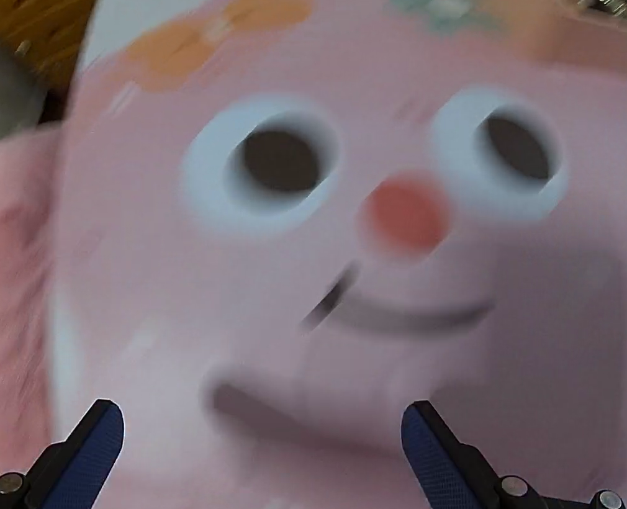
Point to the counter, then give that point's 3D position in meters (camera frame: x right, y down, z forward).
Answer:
[260, 503], at (-0.019, 0.098, 0.128)

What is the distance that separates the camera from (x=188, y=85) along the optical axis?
0.594ft

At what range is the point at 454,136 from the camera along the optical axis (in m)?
0.163

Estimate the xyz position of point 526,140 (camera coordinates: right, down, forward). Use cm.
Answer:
(10.5, -5.8, 16.1)

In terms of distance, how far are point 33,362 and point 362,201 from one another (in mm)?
373

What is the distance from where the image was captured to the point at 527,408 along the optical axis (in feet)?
0.429

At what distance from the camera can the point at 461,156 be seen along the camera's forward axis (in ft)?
0.525

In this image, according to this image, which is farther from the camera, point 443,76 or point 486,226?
point 443,76

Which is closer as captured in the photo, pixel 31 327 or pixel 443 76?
pixel 443 76

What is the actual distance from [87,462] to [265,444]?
75mm

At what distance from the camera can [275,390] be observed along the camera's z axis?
0.459 feet

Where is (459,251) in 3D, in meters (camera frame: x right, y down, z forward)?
(0.060, -0.002, 0.149)

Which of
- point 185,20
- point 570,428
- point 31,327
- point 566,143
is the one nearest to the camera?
point 570,428

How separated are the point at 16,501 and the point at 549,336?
0.186 m

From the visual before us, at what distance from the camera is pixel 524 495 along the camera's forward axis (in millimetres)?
64

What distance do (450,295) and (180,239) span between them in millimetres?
115

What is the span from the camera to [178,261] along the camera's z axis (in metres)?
0.156

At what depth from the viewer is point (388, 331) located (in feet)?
0.470
